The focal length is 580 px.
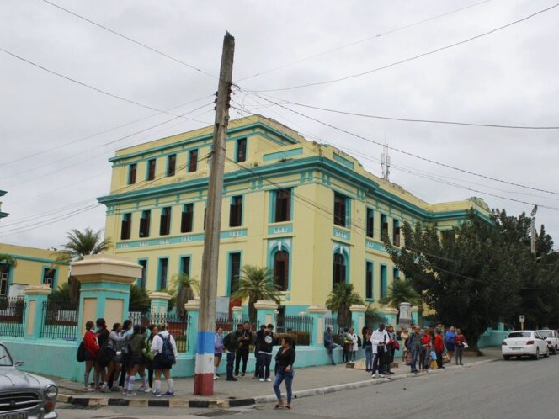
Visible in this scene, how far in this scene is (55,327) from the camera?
54.1ft

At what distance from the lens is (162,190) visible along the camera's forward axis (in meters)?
40.4

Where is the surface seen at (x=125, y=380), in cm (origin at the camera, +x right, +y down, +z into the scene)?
(-371, 411, 1401)

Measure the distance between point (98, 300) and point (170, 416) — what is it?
5.07 metres

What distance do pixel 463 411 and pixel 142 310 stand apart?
2153cm

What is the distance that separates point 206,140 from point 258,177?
6.88 meters

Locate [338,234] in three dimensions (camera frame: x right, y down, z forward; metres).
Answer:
(3.49, 1.48, 34.69)

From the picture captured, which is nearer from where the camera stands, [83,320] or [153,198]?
[83,320]

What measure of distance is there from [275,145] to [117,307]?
24.7 m

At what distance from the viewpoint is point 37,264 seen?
4924 cm

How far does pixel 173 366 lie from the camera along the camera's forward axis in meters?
16.7

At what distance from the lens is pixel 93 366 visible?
13897 millimetres

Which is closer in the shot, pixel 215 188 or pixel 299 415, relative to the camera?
pixel 299 415

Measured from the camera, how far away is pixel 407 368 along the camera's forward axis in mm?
23012

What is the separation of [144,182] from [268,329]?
28.3 metres

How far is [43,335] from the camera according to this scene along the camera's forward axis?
16788 mm

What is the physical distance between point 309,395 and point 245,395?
1886mm

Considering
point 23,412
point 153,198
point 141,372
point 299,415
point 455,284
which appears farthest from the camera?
point 153,198

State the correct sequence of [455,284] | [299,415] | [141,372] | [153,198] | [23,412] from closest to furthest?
[23,412] < [299,415] < [141,372] < [455,284] < [153,198]

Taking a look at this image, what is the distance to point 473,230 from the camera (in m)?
36.6

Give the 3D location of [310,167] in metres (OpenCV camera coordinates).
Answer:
(1.75, -2.42, 33.17)

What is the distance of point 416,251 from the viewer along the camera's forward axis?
108 feet

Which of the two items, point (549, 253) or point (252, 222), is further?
point (549, 253)
